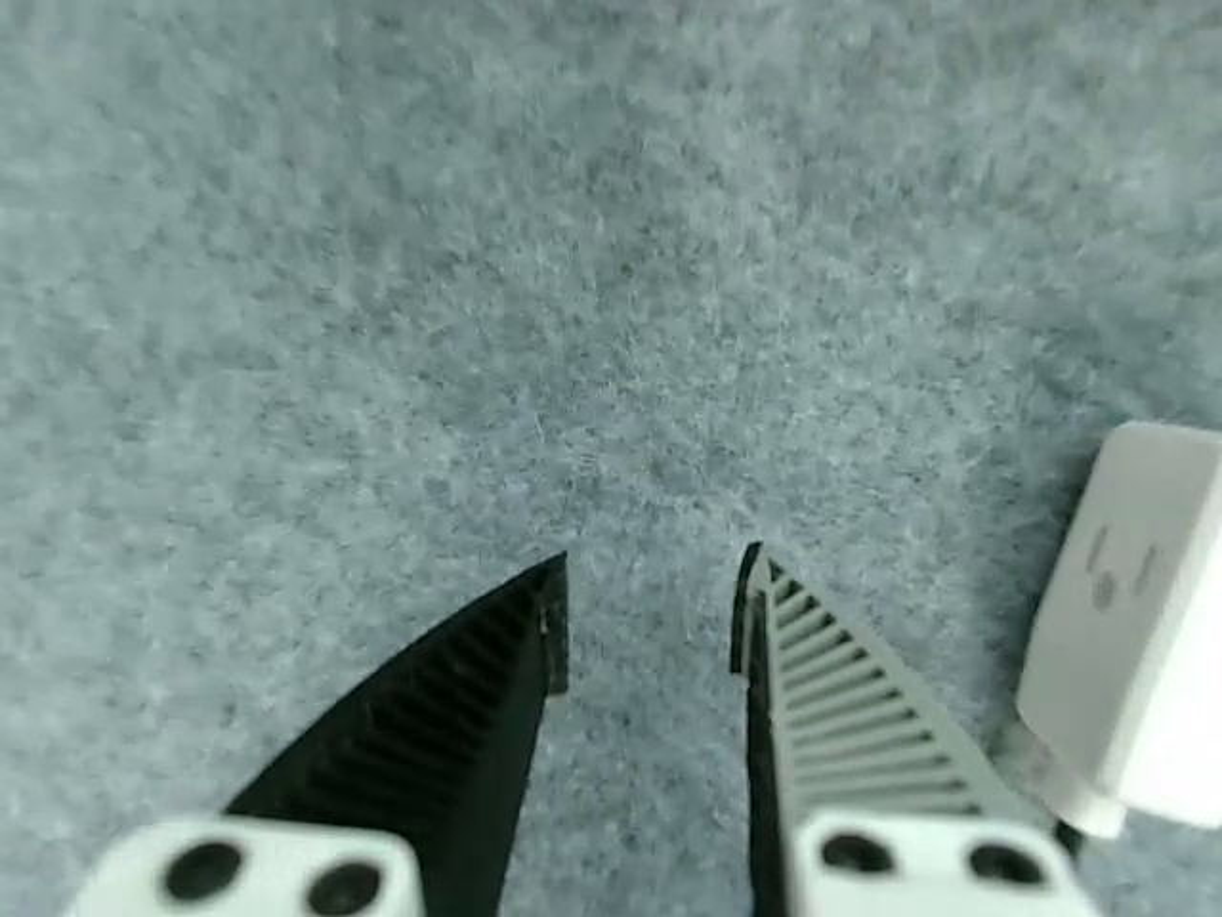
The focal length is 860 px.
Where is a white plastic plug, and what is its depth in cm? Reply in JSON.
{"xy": [1121, 763], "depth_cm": 10.6}
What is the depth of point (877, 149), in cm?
13.1
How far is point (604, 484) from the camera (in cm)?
14.1
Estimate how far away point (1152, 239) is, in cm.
12.6
